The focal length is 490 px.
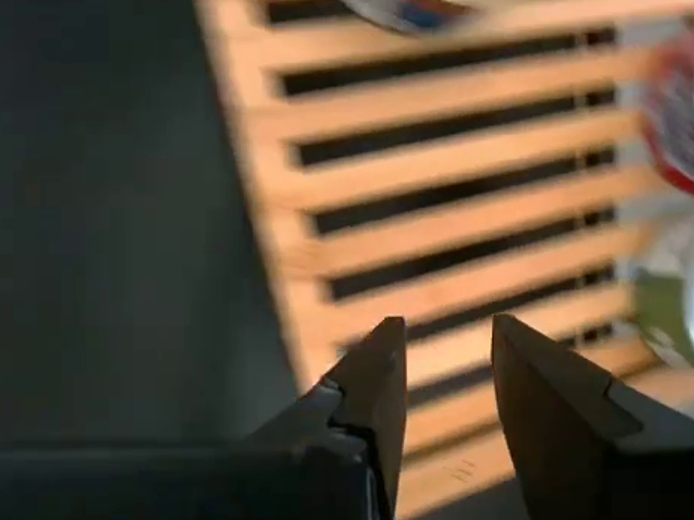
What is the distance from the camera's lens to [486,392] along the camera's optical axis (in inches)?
8.26

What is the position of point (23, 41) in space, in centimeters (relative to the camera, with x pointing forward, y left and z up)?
(19.1, 11.9, 8.1)

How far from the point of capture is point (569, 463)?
64mm

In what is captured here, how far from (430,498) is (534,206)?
0.136 metres

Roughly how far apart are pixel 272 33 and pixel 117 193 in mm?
87

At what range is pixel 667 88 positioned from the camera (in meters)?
0.206

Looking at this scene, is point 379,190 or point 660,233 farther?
point 660,233

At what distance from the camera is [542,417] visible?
2.87 inches

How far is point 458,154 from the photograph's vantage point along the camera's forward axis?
20.1cm

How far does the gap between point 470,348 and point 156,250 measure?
0.137m

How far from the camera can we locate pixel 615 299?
8.68 inches

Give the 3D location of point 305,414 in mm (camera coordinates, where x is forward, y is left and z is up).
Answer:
(66, 5, -21)

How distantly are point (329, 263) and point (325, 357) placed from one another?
0.122 ft

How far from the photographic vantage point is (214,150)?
0.681 ft

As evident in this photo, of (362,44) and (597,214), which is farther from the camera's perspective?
(597,214)

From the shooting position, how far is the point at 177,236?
20.6 centimetres

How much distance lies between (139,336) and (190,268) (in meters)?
0.034

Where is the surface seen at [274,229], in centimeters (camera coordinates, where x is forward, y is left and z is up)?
(18.8, 2.7, 1.2)

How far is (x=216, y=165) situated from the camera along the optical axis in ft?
0.685

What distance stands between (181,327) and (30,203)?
7.3 cm
